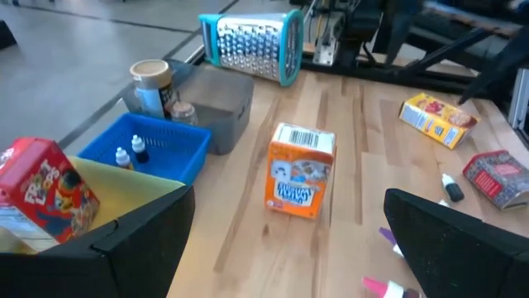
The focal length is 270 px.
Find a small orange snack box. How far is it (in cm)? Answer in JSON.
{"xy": [302, 148], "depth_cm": 29.0}
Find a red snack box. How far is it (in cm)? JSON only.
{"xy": [48, 201], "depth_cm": 27.4}
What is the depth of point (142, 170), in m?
0.42
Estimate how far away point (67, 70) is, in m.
2.23
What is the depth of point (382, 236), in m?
0.36
